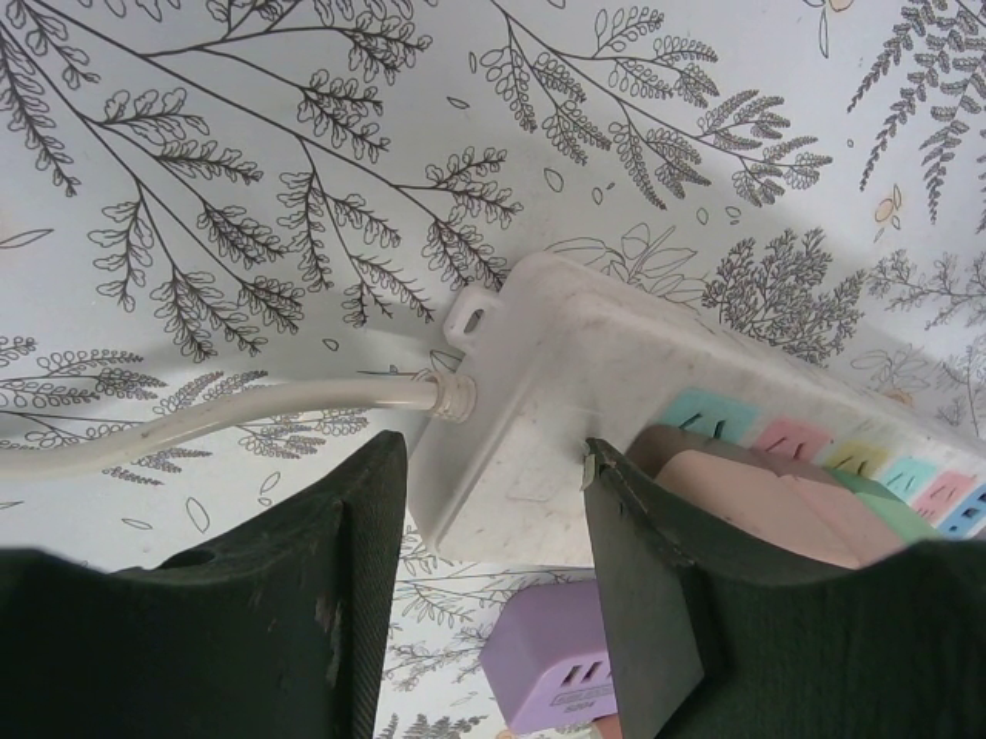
- What is the Euclidean distance from the gripper fingertips to the white power strip at pixel 576,357?
- 0.034 metres
- Which way, and how far, should the hand shift sideways to be centered on the purple power strip at pixel 546,658?
- 0.020 metres to the right
